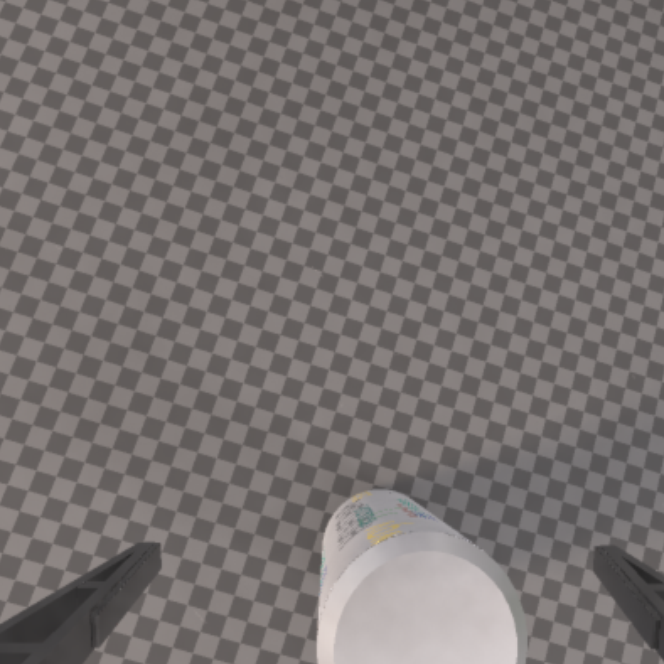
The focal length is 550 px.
> What left/right and up/down correction puts the can dead ahead of the jaws, in cm? Positive means right and up.
(0.9, -2.0)
> What left/right and up/down correction puts the spot at pixel 482,118 dead ahead of the jaws, in cm? Positive means right and up.
(5.6, 15.5)
> What left/right and up/down correction puts the spot at pixel 540,241 dead ahead of the jaws, in cm? Count right and up as positive.
(8.6, 8.7)
> Would a 30 centimetres advance of the TCP along its approach vector fall short of the spot at pixel 540,241?
no
